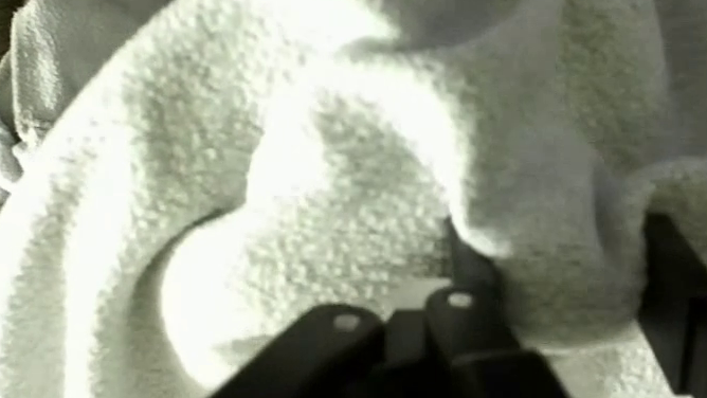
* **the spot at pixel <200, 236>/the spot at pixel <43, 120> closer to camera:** the spot at pixel <200, 236>
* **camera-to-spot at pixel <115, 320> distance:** 17.5 centimeters
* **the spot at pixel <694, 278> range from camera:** 13.6 centimeters
